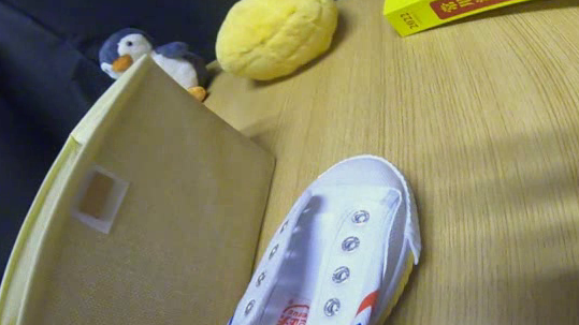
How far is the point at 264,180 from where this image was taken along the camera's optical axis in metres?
0.327

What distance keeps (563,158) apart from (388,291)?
0.147 metres

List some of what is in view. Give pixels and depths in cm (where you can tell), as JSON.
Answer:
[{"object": "white canvas shoe", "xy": [319, 270], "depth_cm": 17.0}, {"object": "wooden table", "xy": [512, 141], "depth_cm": 20.3}, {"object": "yellow plush ball", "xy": [275, 30], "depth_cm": 38.3}, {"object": "beige fabric storage box", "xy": [138, 259], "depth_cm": 19.7}, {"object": "small penguin toy", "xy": [181, 72]}]

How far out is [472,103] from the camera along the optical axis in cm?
24.6

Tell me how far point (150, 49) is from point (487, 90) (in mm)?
523

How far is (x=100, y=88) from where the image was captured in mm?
939

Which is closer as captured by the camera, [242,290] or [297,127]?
[242,290]

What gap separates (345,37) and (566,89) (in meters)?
0.318

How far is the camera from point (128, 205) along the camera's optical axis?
0.206m

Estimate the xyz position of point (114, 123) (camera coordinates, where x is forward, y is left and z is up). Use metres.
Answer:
(0.216, 0.118, 0.034)

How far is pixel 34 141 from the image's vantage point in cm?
83.1

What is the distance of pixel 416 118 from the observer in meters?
0.272

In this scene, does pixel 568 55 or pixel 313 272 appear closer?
pixel 313 272

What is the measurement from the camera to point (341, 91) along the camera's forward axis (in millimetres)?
366

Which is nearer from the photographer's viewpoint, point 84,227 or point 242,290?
point 84,227

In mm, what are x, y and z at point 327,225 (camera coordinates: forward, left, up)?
(192, -21, -40)

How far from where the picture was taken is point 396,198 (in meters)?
0.175

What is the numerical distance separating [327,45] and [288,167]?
0.200m
